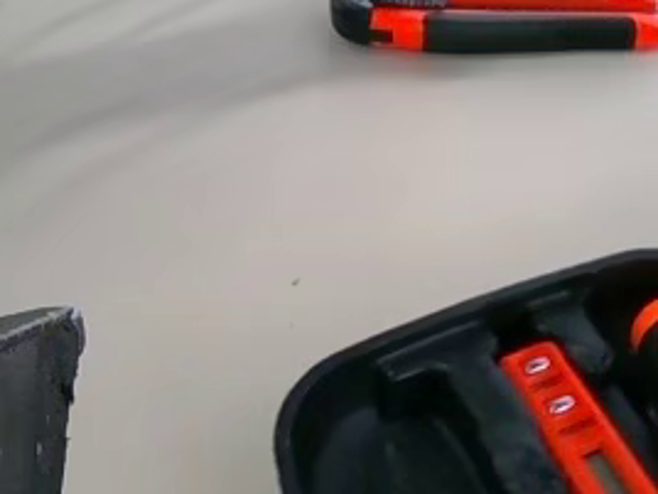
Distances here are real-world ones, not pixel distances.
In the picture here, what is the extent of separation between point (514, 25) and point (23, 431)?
13.77 inches

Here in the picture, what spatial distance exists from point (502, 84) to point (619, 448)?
0.194m

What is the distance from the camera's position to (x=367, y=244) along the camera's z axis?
1.082ft

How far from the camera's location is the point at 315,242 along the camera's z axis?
1.090 feet

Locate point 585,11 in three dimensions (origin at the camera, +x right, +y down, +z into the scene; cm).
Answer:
(10.6, -9.6, 40.7)

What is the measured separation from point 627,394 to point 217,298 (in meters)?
0.133

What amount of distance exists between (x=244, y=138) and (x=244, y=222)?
4.9 centimetres

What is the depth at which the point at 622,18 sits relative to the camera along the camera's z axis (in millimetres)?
397

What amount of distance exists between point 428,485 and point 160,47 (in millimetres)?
262

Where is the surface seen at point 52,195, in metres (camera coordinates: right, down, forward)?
(-0.103, -0.019, 0.367)

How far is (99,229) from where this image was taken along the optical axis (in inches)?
13.74

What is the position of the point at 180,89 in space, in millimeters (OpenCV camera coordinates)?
(-61, -65, 410)

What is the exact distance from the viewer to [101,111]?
0.405 meters

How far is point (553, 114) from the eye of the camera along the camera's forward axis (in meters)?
0.374

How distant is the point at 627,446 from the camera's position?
24.2 centimetres

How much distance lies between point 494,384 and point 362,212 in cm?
10.7

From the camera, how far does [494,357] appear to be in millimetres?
262

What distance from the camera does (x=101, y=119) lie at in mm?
400
